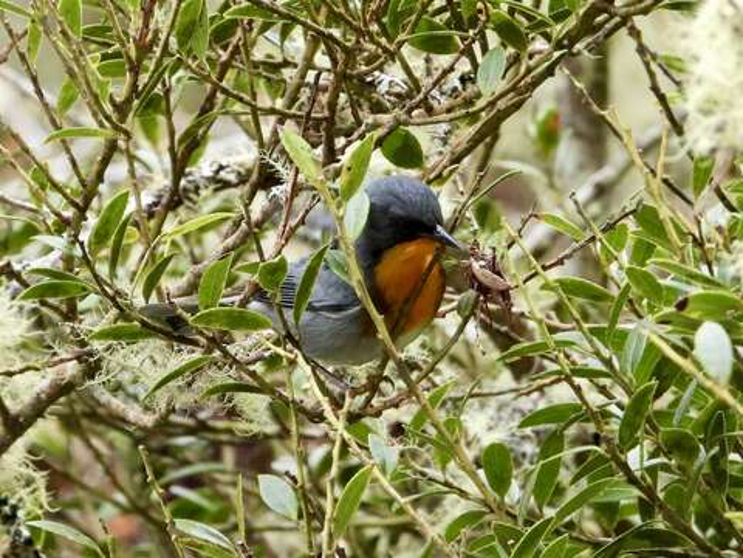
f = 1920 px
Prompt: Check the length of the green leaf at [533, 349].
Response: Approx. 2.5 centimetres.

Prompt: Which one's further back, the small oval leaf at [231, 320] or the bird at [383, 268]?
Response: The bird.

Prompt: Report the longest visible dimension of the bird at [383, 268].
Response: Approx. 12.4 centimetres.

Prompt: What is the true length of the small oval leaf at [231, 320], not its size in pixels?
Response: Approx. 2.6 centimetres.

